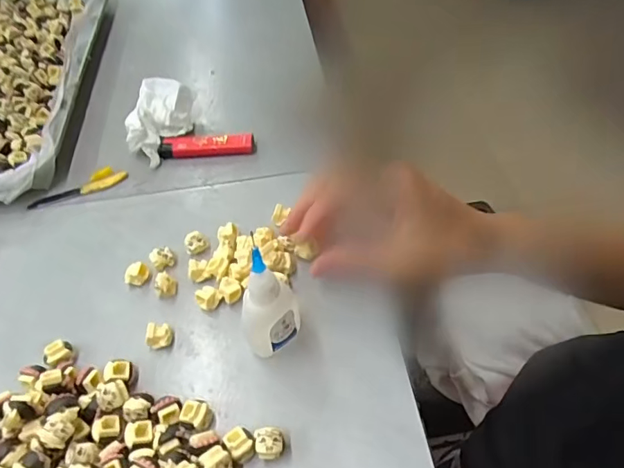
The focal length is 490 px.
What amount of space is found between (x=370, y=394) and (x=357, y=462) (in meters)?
0.036

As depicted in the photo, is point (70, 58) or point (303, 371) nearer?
point (303, 371)

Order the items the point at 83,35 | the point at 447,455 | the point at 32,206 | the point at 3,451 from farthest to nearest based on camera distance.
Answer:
the point at 83,35
the point at 447,455
the point at 32,206
the point at 3,451

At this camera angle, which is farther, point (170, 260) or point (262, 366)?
point (170, 260)

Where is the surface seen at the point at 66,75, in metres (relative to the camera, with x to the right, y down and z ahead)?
(-0.234, -0.152, 0.463)

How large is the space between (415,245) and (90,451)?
0.703 feet

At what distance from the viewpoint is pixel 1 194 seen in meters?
0.367

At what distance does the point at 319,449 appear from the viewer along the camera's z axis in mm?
262

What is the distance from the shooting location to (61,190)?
0.399 meters

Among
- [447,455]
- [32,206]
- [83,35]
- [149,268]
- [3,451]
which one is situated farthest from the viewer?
[83,35]

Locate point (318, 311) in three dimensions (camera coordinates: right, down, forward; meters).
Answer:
(0.004, 0.050, 0.311)

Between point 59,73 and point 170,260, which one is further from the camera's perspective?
point 59,73

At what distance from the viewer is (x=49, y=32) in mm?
513

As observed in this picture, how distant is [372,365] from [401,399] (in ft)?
0.081

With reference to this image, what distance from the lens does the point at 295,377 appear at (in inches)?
11.38

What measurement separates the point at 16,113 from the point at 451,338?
0.666 meters

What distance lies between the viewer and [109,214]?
14.90 inches

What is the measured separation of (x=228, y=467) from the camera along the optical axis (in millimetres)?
243

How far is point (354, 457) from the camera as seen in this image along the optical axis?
0.258 metres

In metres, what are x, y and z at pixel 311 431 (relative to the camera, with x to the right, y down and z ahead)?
(0.000, 0.109, 0.268)

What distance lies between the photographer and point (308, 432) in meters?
0.268

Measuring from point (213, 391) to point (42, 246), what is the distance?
0.587ft

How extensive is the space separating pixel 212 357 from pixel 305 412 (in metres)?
0.068
